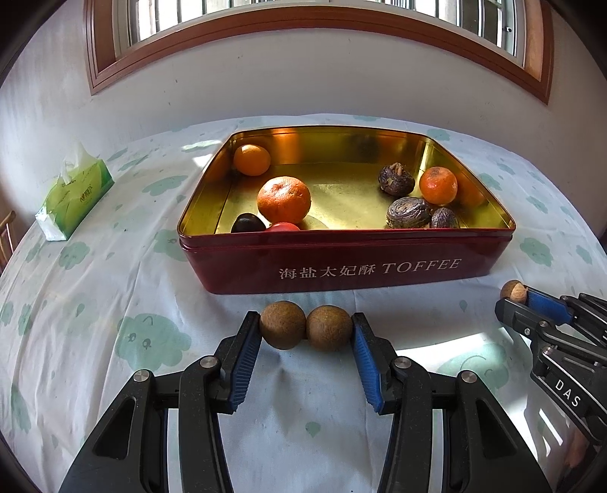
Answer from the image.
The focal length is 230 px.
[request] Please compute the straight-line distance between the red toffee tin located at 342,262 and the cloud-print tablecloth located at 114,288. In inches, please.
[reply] 7.3 in
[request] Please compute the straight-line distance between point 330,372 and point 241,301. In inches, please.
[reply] 2.8 in
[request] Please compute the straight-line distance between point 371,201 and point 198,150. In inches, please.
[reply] 11.3 in
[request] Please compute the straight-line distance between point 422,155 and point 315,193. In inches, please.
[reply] 6.0 in
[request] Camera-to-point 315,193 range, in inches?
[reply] 8.8 in
